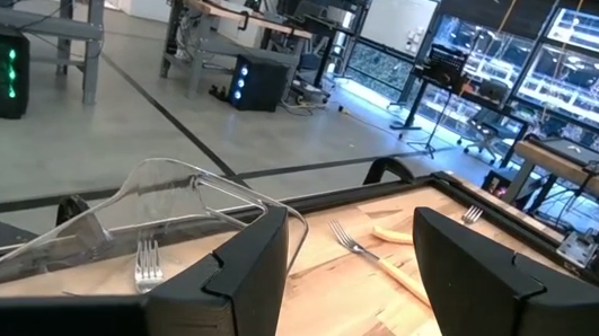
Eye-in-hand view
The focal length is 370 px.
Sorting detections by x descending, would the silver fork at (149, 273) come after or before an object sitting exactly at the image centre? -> After.
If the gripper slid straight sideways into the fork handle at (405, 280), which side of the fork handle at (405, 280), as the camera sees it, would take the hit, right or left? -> Left.
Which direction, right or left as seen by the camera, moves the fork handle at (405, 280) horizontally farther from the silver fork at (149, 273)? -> Right.
